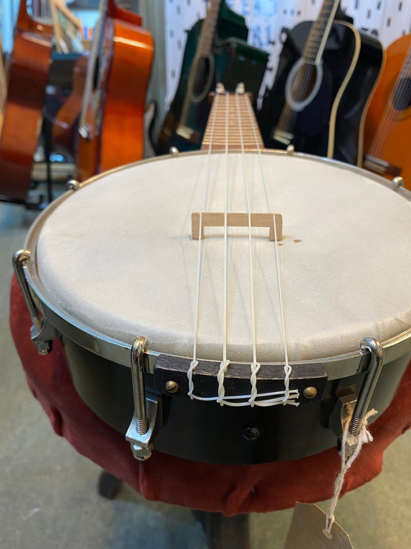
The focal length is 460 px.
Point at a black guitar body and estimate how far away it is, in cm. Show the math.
Location: (331, 94)
Opposite edges: (302, 151), (353, 28)
Span in the image = √((353 - 302)² + (151 - 28)²) = 133 px
Physical span ≈ 37.0 cm
Distance = focal length × physical span / span in the image = 460 × 37.0 / 133 = 128.0 cm
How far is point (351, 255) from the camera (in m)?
0.606
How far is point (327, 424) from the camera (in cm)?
55.3
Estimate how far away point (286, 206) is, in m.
0.707
